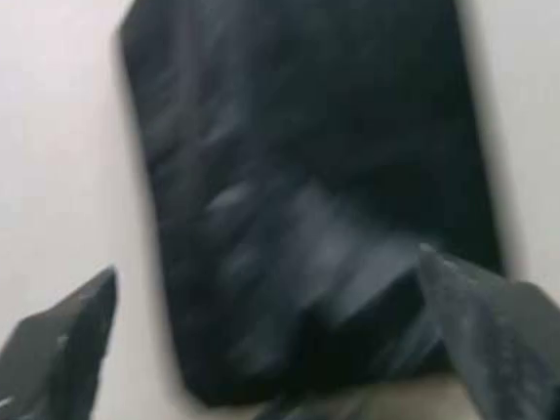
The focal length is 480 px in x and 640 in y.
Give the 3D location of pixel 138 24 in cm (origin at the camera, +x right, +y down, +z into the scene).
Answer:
(-13.5, -13.2, 44.5)

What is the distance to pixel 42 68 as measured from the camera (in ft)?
1.718

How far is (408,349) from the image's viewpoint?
0.388 meters

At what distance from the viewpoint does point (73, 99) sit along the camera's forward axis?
51.6 cm

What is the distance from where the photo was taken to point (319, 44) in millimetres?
394

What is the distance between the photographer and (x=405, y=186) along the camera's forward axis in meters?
0.392

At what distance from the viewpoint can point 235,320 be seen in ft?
1.366

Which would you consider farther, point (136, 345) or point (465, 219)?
point (136, 345)

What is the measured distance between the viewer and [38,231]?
22.16 inches

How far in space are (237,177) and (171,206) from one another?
7.3 cm

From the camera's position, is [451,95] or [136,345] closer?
[451,95]

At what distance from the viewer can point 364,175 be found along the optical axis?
39.6 cm

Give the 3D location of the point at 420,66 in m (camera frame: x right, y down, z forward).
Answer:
(0.107, -0.082, 0.380)

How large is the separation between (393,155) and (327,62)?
0.255 ft

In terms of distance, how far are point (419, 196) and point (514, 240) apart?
0.303 feet

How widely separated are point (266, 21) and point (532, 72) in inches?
8.26

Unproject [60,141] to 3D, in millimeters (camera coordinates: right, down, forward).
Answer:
(-255, -60, 531)

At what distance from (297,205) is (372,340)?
0.338ft

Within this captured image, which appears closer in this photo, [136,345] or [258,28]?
[258,28]

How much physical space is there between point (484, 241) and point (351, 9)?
0.563 ft

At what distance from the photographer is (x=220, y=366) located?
425 millimetres
